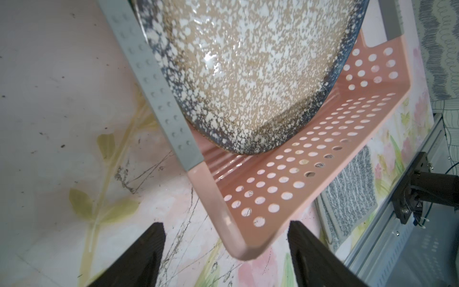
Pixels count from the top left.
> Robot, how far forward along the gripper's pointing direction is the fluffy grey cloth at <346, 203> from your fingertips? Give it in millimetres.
About 125 millimetres
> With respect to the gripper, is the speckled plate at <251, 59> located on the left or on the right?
Right
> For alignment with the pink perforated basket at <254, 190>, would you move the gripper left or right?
Right
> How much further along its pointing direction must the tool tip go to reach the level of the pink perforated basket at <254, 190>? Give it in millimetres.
About 50 millimetres
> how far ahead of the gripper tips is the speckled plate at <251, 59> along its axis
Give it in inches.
About 3.7 inches
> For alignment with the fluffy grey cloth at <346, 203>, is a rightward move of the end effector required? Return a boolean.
True
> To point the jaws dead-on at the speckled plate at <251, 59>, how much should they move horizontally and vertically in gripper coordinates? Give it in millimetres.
22 millimetres right and 83 millimetres up
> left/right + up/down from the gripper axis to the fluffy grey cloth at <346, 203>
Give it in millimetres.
193 millimetres right and 114 millimetres down
